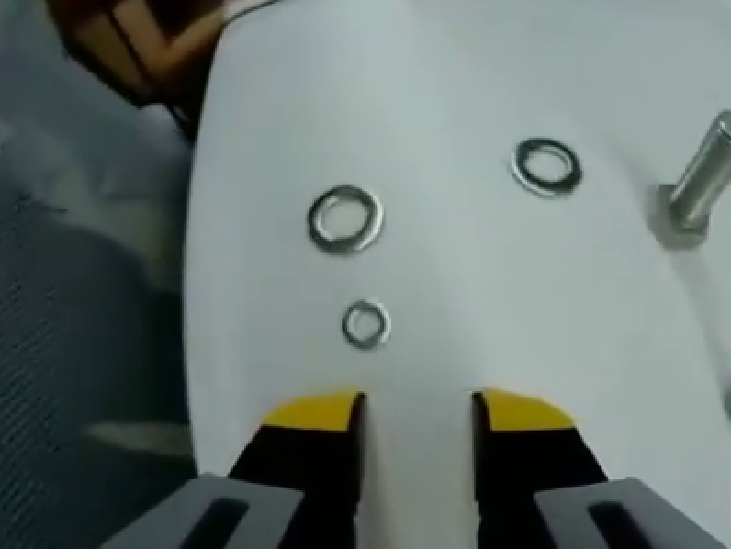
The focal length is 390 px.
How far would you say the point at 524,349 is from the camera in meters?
0.137

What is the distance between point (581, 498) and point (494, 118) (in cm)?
18.7

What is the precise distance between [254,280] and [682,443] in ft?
0.641

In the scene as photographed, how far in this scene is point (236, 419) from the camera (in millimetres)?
146

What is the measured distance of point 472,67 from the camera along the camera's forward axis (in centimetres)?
21.2

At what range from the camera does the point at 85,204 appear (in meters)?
0.167

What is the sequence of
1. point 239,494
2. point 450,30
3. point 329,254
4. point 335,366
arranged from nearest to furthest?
point 239,494
point 335,366
point 329,254
point 450,30

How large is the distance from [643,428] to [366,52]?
270mm

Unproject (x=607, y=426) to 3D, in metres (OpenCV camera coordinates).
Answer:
(0.086, 0.060, 0.116)

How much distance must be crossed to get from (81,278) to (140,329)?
0.136 ft

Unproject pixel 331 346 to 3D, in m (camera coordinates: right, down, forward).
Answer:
(-0.014, 0.029, 0.153)

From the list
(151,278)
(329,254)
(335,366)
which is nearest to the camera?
(335,366)

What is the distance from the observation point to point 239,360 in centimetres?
15.7

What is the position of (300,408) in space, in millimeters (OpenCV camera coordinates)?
(-17, 35, 97)

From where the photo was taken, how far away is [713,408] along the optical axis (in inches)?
4.11

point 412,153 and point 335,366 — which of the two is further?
point 412,153

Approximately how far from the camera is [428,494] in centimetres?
12.1

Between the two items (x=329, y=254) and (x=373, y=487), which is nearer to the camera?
(x=373, y=487)

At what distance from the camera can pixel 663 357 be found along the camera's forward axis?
0.120 m

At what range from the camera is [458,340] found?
144 mm

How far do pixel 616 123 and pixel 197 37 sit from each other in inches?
20.64

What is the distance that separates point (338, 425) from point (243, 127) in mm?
197

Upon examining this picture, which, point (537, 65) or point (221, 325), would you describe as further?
point (537, 65)
